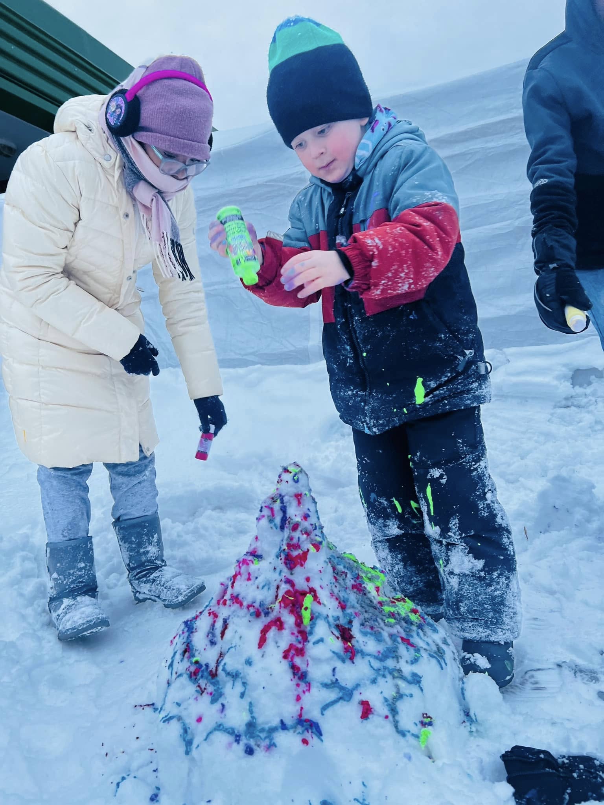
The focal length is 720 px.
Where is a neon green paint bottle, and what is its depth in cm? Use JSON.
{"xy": [239, 245], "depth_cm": 141.3}
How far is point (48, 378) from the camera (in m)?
1.682
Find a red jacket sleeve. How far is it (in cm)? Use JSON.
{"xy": [403, 251], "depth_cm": 127.3}
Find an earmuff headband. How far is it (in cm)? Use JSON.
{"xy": [162, 76], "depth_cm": 158.2}
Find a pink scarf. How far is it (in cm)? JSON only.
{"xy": [152, 202], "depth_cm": 166.5}
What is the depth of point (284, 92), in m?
1.457
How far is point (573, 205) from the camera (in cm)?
165.8
